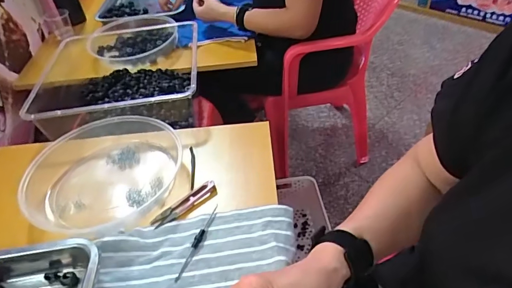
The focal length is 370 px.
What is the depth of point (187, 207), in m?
0.516
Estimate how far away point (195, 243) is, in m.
0.470
